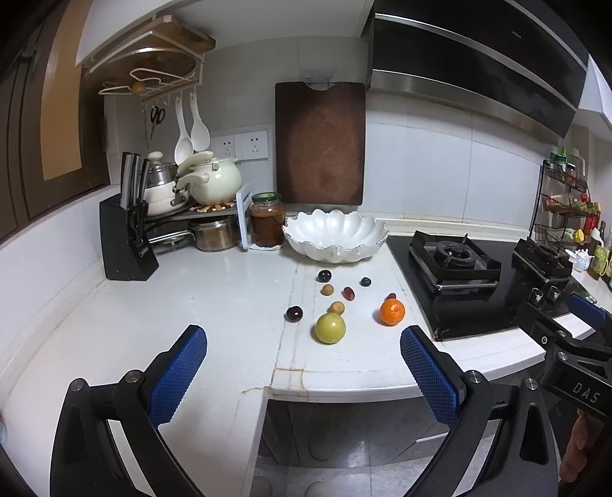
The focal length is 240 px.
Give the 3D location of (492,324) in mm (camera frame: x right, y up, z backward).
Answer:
(365, -125, -332)

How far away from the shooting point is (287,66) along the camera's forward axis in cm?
53.5

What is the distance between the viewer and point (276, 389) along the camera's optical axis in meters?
0.281

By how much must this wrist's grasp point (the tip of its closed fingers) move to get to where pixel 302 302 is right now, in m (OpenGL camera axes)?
(-0.001, -0.048, -0.311)

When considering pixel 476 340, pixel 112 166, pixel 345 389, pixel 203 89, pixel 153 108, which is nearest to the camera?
pixel 345 389

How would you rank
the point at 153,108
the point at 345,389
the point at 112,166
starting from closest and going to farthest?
the point at 345,389
the point at 153,108
the point at 112,166

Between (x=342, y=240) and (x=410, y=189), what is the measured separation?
297mm

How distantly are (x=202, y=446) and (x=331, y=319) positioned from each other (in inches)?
10.11

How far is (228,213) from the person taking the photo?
0.579 meters

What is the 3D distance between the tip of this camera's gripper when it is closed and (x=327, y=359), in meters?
0.225

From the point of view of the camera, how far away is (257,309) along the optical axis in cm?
42.8

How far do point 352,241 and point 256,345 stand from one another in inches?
17.02

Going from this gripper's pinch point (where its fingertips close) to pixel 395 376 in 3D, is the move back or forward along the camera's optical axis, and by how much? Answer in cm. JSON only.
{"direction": "forward", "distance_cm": 15.3}

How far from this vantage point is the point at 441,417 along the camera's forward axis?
0.061 meters

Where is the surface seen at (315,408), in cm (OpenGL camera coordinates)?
(1.9, -22.7, -30.8)

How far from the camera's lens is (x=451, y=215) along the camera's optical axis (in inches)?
28.15

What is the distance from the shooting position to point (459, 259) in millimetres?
475

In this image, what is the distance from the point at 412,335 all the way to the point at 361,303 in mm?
345

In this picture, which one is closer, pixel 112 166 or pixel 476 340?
pixel 476 340

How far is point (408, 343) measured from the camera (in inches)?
3.94

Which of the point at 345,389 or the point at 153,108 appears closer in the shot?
the point at 345,389

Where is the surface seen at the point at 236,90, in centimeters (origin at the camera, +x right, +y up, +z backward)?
(-20.8, 53.1, -57.7)

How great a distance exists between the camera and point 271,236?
0.641 m

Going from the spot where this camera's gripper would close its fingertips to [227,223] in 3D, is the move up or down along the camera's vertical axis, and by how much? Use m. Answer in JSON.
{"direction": "up", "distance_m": 0.133}

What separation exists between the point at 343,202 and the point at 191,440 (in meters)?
0.691

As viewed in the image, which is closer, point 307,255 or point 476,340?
point 476,340

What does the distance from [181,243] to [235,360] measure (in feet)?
1.778
